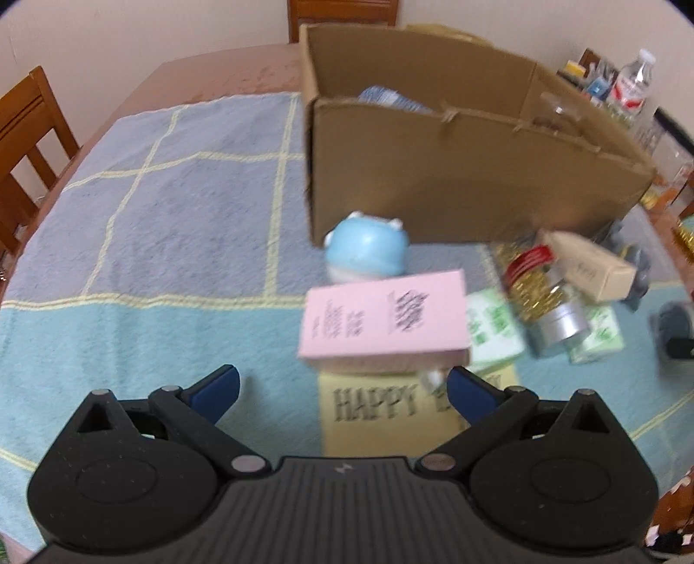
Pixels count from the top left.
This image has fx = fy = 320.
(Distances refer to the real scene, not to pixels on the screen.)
the spot at (267,68) to the spot at (440,318) dist	49cm
camera range to the spot at (274,132)	29cm
the spot at (267,68) distance from lens	42cm
